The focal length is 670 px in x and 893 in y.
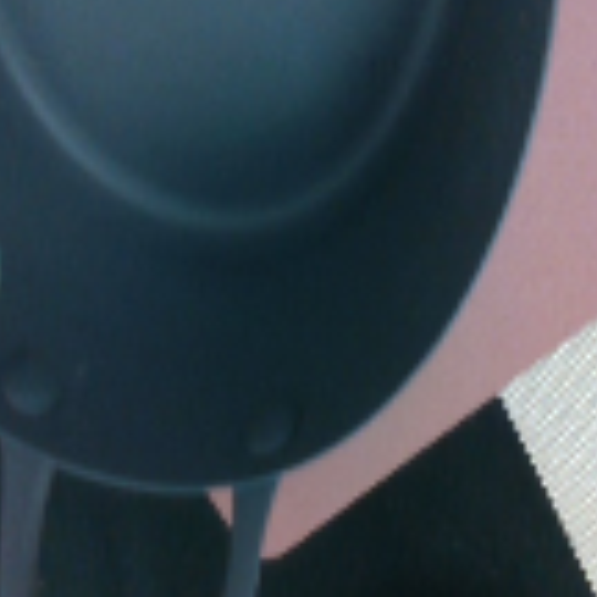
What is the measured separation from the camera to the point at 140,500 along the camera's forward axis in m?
0.24

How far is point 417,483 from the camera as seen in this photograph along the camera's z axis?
252mm

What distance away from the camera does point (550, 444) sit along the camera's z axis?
0.26 metres

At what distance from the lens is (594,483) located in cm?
26.8

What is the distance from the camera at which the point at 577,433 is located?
25.7cm

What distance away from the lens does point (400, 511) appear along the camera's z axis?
25.5cm

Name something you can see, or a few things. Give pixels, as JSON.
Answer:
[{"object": "pot", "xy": [223, 174]}]

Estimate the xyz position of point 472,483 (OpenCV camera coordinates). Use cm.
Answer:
(6.6, 5.3, 25.6)

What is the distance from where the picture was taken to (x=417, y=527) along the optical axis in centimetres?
25.7

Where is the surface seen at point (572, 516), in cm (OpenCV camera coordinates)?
(11.0, 6.6, 27.2)

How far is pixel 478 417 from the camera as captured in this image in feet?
0.80
